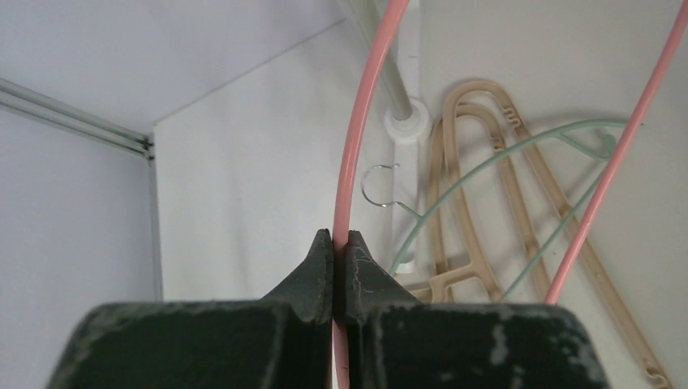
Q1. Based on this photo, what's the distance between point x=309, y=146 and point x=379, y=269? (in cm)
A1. about 42.9 cm

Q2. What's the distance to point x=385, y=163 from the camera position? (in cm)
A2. about 45.6 cm

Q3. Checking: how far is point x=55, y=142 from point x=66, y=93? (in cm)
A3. about 8.1 cm

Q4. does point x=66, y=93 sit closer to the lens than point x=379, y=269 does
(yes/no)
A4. no

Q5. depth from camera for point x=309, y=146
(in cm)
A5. about 51.2 cm

